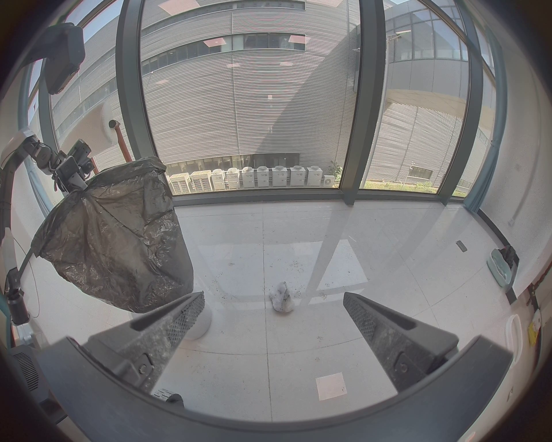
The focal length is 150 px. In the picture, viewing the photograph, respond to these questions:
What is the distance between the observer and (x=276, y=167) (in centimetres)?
106.3
